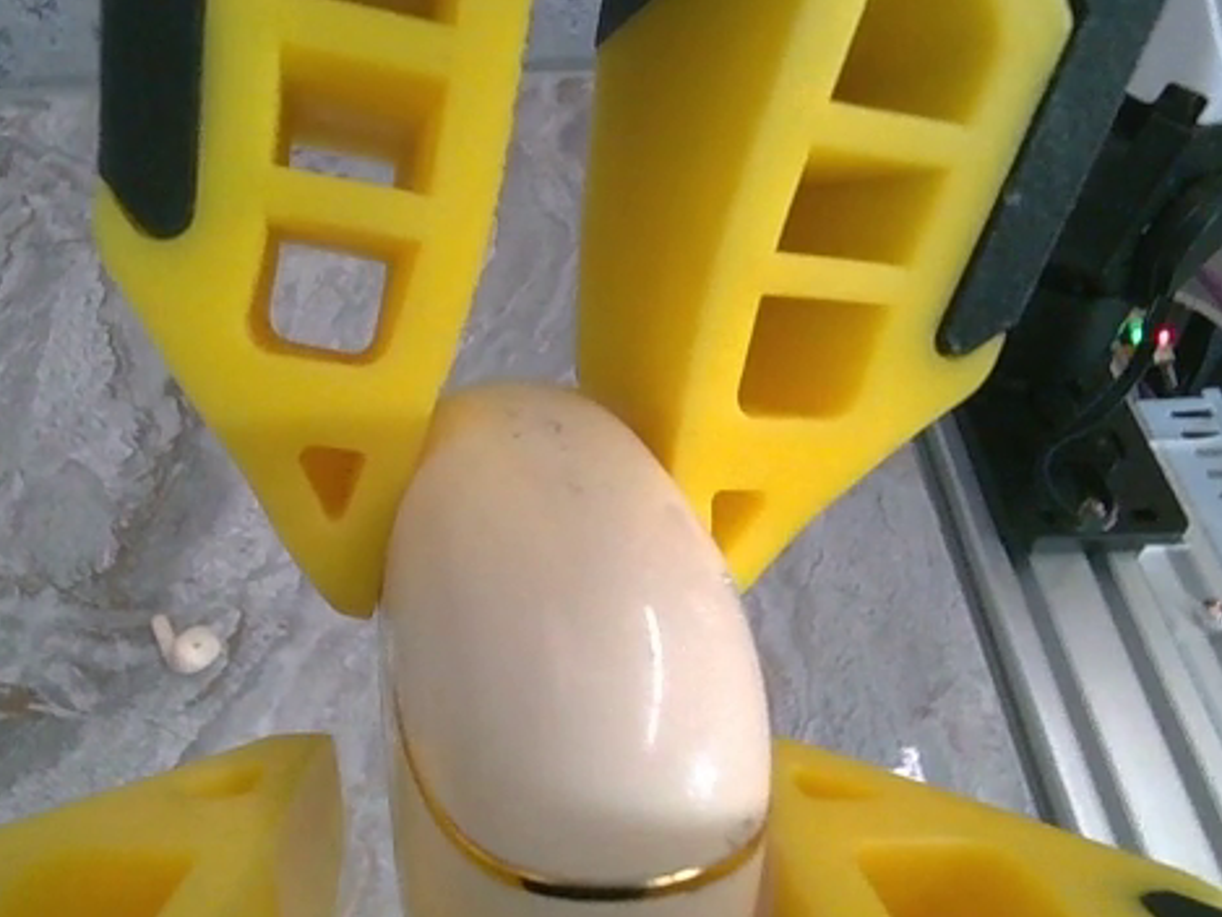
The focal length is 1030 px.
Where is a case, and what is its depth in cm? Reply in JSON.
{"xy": [564, 694], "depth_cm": 6.1}
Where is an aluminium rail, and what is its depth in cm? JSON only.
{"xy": [1176, 566], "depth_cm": 38.7}
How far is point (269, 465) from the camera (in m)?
0.075
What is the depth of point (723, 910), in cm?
6.1
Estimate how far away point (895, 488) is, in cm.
41.2
